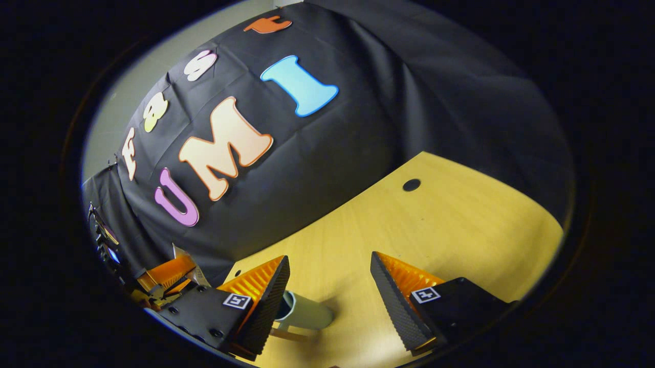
Tell me whether the spot at pixel (250, 225) is closer to the camera than the spot at pixel (291, 96). (Y/N) -> N
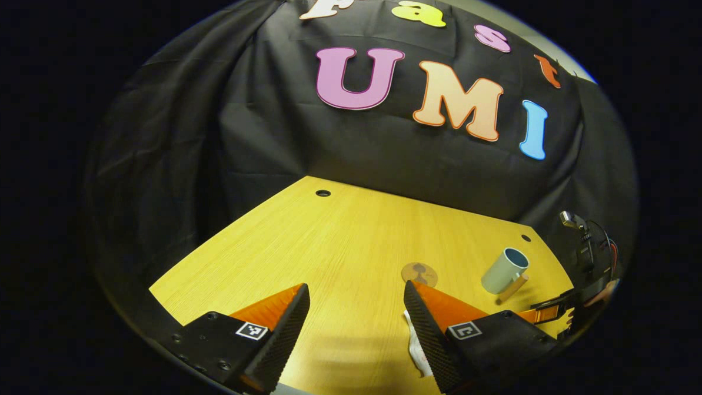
Tell me whether the spot at pixel (358, 322) is closer to the camera than the spot at pixel (446, 203). (Y/N) -> Y
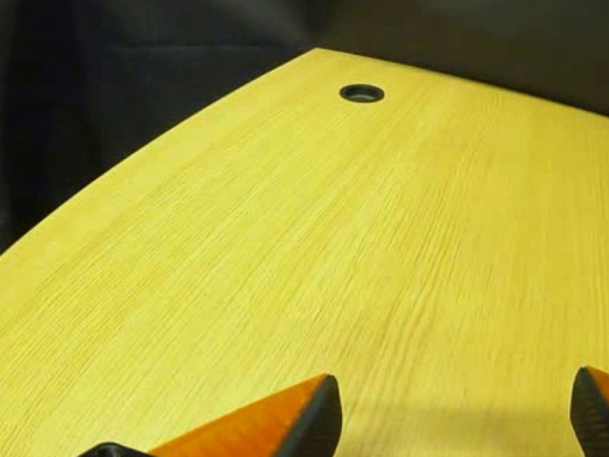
Tell me whether the spot at pixel (383, 229) is closer to the camera than the spot at pixel (426, 383). (Y/N) -> N
